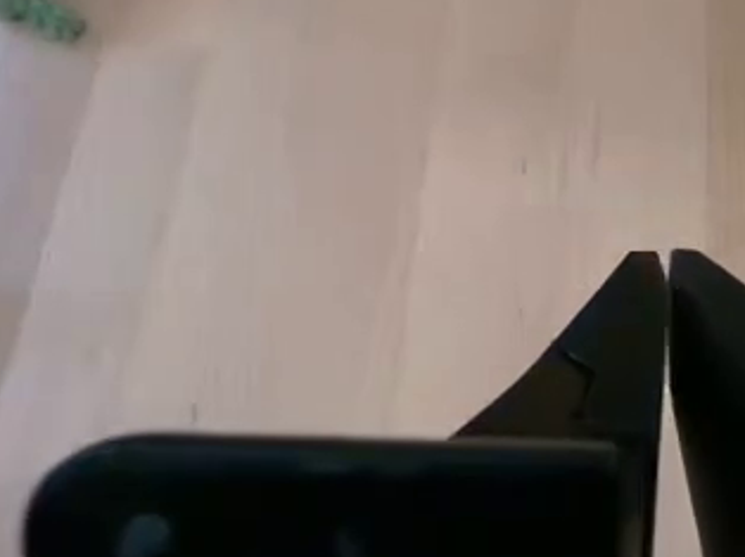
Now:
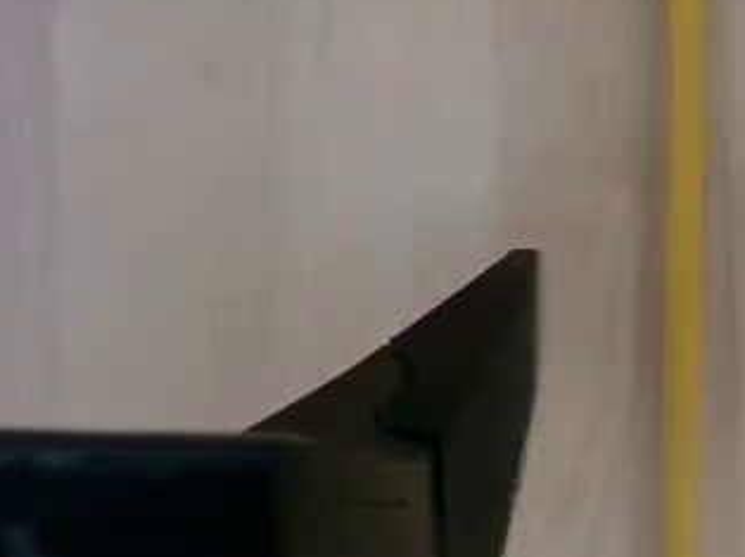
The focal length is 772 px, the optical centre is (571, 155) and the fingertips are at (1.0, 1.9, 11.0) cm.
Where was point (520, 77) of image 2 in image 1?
[720, 178]
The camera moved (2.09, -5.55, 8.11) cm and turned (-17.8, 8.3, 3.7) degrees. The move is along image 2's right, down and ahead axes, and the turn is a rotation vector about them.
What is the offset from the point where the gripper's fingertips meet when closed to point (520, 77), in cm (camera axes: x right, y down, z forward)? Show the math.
Same point in image 1: (720, 178)
Lens distortion: small
Without the rotation = (720, 178) rotated by (17.8, -8.3, -3.7) degrees = (603, -73)
Disparity in y = -73 − 77 = -150 px
Pixels from centre = -73 − 155 = -228 px
Depth = (focal length × move down − pixels from centre × move ahead) / disparity = (772 × (-5.55) − (-228) × 8.11) / (-150) = (-4284.6 − (-1849.08)) / (-150) = -2435.52 / (-150) = 16.2 cm
Right of the camera = (x − centre x) × depth / focal length = (520 − 571) × 16.2 / 772 = -1.1 cm
Down from the camera = (y − centre y) × depth / focal length = (77 − 155) × 16.2 / 772 = -1.6 cm
Offset = (right, down, depth) − fingertips = (-1.1, -1.6, 16.2) − (1.0, 1.9, 11.0) = (-2.1, -3.5, 5.2) cm
Between the fingers? no
